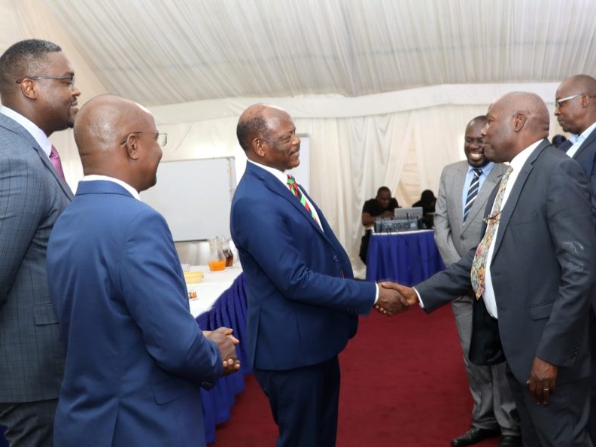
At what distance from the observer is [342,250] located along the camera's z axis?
2597 millimetres

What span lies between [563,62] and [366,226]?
12.9ft

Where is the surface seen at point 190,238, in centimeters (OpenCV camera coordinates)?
(-165, 23, 976)

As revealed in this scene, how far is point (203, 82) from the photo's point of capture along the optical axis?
1025 cm

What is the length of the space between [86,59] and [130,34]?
1.03 m

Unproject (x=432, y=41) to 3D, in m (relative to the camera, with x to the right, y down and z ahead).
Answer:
(1.96, -2.65, 9.18)

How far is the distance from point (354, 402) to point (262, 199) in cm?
256

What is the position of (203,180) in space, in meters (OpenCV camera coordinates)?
(-1.47, -0.67, 9.87)

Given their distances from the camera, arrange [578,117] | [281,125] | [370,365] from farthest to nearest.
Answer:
[370,365] > [578,117] > [281,125]

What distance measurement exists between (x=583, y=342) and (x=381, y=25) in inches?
287

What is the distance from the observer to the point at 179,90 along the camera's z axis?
10519 mm

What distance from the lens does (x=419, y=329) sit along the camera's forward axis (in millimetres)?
6616

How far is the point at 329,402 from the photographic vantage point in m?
2.54

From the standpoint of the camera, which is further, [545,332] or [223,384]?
[223,384]

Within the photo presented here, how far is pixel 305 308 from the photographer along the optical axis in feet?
7.99

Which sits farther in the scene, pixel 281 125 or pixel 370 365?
pixel 370 365

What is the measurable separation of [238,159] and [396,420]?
23.7 feet

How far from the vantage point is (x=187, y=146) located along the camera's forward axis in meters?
10.9

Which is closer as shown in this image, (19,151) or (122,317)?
(122,317)

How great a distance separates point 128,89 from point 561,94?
8.44 metres

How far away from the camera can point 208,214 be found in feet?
32.1

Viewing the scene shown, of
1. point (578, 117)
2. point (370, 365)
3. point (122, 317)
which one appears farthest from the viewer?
point (370, 365)

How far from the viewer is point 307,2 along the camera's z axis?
8.43 metres
